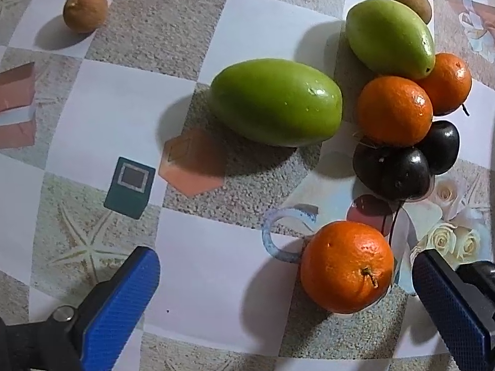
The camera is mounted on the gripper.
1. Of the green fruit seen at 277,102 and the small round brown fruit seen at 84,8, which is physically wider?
green fruit
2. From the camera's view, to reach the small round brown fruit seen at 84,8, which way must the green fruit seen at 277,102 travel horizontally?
left
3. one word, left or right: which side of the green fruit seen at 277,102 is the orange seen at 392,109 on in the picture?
right
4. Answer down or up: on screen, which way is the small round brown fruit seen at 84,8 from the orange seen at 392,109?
up
